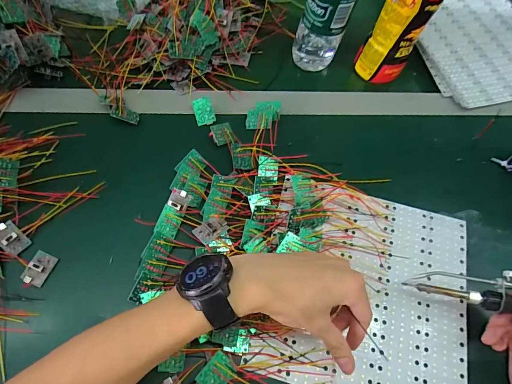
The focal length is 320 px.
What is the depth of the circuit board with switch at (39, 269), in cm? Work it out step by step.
Edge pixels: (48, 253), (28, 285)
Real span ~ 4.1 cm
Span in pixels = sqrt((48 - 28)**2 + (285 - 253)**2) = 38 px
Depth = focal length * real span / span in pixels = 320 * 4.1 / 38 = 34.5 cm
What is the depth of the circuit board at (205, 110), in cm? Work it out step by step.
Edge pixels: (200, 97), (208, 125)
Real span ~ 4.0 cm
Span in pixels = sqrt((208 - 200)**2 + (125 - 97)**2) = 29 px
Depth = focal length * real span / span in pixels = 320 * 4.0 / 29 = 44.1 cm
